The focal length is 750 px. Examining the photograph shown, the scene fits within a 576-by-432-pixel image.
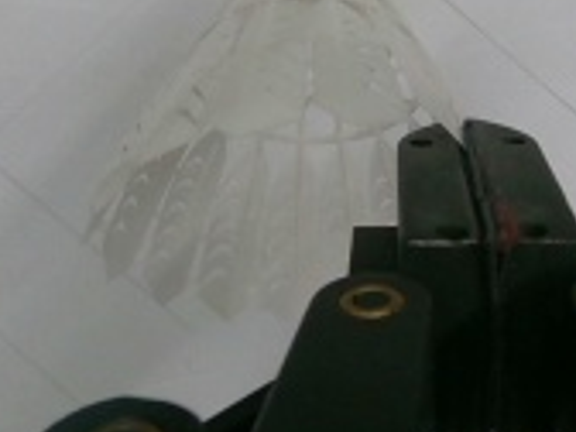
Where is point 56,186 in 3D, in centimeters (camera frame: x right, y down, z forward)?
(-5.9, -0.7, 20.8)

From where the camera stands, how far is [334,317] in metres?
0.08

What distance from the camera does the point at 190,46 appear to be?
0.22 meters

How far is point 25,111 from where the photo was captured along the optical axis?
0.21 metres

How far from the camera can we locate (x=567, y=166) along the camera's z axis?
8.22 inches

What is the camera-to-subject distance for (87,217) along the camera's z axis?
206 mm

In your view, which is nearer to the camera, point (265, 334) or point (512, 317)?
point (512, 317)

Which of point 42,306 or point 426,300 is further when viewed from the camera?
point 42,306

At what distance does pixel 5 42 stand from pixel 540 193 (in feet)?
0.55

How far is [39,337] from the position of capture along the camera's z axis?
0.655 feet

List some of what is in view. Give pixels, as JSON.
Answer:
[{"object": "white shuttlecock", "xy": [269, 132]}]

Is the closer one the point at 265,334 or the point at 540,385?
the point at 540,385

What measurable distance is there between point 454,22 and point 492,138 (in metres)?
0.11

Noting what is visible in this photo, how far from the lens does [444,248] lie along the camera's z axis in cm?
8.7

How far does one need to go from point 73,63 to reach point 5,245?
0.170ft

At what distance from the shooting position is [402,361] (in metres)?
0.07

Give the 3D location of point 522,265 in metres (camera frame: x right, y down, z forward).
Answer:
(0.028, 0.006, 0.085)
